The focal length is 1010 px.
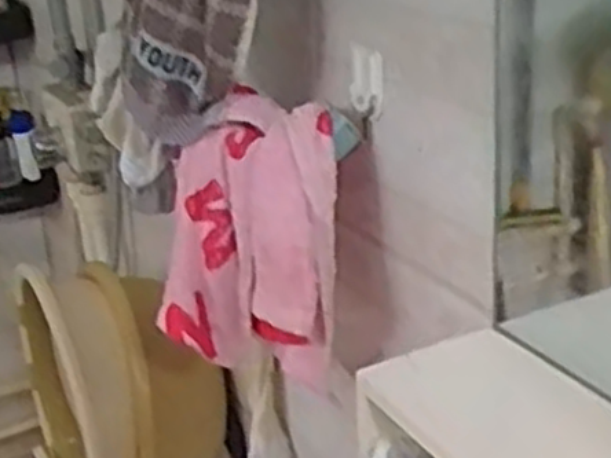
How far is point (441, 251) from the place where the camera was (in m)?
0.631

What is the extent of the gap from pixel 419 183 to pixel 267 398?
0.376 metres

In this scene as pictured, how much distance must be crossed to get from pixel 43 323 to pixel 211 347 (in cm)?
47.6

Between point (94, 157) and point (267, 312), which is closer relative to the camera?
point (267, 312)

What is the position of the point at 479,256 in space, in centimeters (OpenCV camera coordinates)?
(10.1, 1.6, 59.4)

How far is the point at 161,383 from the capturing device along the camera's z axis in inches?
42.61

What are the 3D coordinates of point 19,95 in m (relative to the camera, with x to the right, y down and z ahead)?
(-0.495, -0.231, 1.733)

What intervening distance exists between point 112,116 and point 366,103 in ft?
0.989

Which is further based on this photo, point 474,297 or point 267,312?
point 267,312

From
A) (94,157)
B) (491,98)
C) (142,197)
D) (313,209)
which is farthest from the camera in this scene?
(94,157)

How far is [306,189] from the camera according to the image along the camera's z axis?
679mm

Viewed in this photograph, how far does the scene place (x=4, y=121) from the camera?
171.6cm

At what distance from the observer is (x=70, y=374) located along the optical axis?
109.1 cm

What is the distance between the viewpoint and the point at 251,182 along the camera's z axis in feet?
2.293

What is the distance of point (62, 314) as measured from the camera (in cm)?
110.7

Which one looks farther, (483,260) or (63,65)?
(63,65)

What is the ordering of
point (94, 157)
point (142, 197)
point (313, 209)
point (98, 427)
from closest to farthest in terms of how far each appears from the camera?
1. point (313, 209)
2. point (142, 197)
3. point (98, 427)
4. point (94, 157)

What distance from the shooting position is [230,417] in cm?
108.3

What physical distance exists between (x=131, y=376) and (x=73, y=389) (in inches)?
2.68

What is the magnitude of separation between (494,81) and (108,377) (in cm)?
66.3

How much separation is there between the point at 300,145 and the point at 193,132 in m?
0.105

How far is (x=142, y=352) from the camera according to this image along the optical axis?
1081 millimetres

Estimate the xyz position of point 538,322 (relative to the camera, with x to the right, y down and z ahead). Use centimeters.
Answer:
(14.1, 5.7, 61.9)
